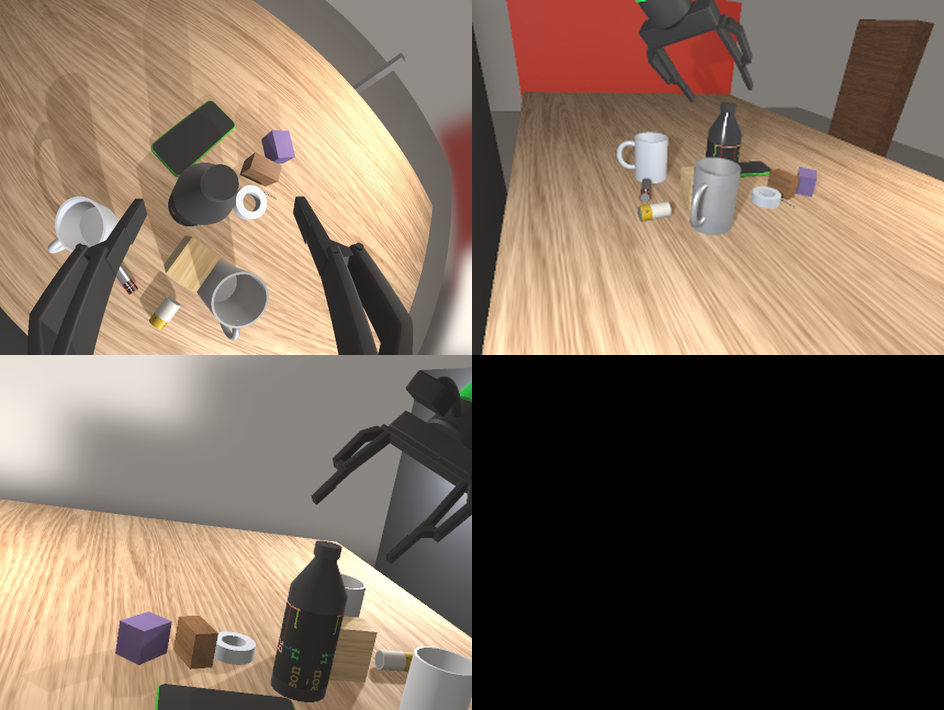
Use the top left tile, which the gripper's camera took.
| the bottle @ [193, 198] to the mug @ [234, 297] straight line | 0.208 m. |
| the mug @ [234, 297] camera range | 0.309 m. |
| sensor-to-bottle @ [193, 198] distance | 0.196 m. |
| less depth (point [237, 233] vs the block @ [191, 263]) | The block @ [191, 263]. |
